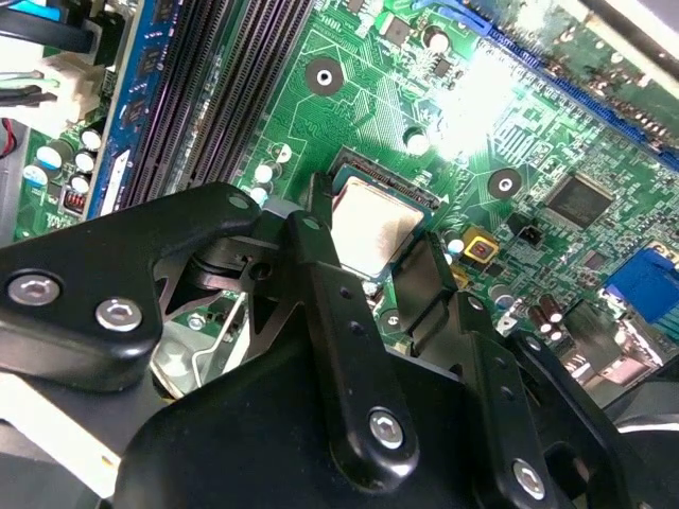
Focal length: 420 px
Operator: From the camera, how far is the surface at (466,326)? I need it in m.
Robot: 0.114m
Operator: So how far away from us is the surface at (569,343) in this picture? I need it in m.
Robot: 0.193m
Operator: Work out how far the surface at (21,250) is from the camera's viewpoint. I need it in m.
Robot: 0.066m
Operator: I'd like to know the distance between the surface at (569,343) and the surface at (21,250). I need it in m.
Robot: 0.206m
